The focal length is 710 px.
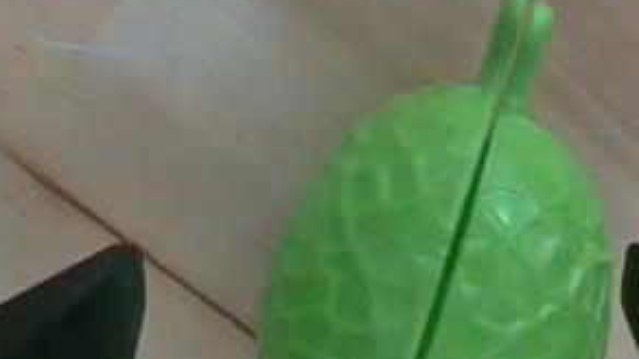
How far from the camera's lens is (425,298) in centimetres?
8.9

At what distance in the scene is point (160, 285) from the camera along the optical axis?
0.426 ft

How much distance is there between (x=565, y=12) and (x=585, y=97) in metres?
0.015

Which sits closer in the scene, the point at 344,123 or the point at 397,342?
the point at 397,342

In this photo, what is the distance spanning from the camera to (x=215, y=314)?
0.431 feet

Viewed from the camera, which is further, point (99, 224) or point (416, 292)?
point (99, 224)

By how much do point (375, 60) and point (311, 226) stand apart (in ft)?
0.114

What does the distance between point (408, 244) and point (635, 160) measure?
0.185 ft

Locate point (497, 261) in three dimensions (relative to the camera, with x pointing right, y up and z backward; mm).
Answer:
(22, -10, -89)

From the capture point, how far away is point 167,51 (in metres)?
0.118

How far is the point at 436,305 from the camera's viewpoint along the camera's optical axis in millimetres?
89

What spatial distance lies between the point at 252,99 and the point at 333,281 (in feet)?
0.130

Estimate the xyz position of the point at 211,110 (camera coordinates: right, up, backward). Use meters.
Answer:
(-0.018, 0.012, -0.121)

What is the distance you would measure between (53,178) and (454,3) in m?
0.074

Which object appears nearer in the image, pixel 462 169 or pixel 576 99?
pixel 462 169

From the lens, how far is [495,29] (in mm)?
110

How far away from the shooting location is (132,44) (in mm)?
117

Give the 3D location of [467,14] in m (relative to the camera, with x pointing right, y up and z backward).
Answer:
(0.024, 0.027, -0.116)

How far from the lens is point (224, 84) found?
0.119 metres

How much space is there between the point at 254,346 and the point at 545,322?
0.060 meters

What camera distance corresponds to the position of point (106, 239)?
0.418 feet
